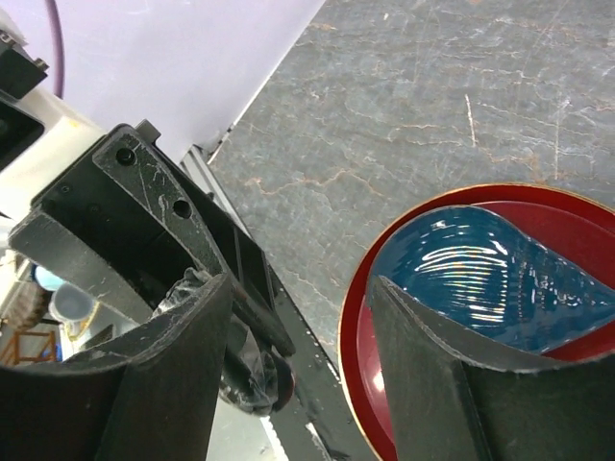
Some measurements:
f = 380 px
distance camera the spot at (335, 94)
Reply in plain English.
In this image, the depth of the spot at (335, 94) is roughly 0.562m.
The spot at (375, 51) nearer to the lens than the spot at (83, 169)?
No.
does the spot at (36, 259) exceed 0.1m in distance from the camera
Yes.
From this vantage point, how far off is the spot at (116, 286)? Reply in plain English.
Along the camera's viewing axis, the spot at (116, 286) is 0.168m out.
Is the spot at (421, 203) farther from the camera than the spot at (223, 270), or is it the other way around? Reply in plain English.
Of the spot at (421, 203) and the spot at (223, 270), the camera is farther from the spot at (421, 203).
How far is the spot at (83, 169) to the spot at (116, 286)? Reply in plain English.
The distance separating the spot at (83, 169) and the spot at (116, 286) is roughly 0.055m.
what is distance between the spot at (375, 51) and the spot at (223, 270)
Reply in plain English.
The distance of the spot at (375, 51) from the spot at (223, 270) is about 0.482m.
